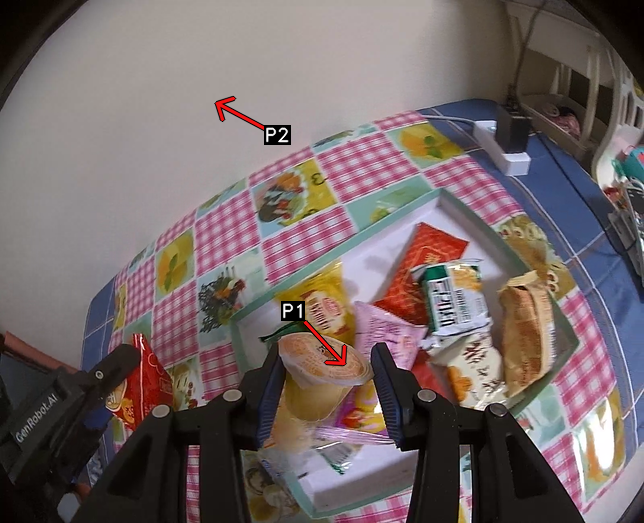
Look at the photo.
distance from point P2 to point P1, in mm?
Estimated: 422mm.
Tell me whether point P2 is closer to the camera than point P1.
no
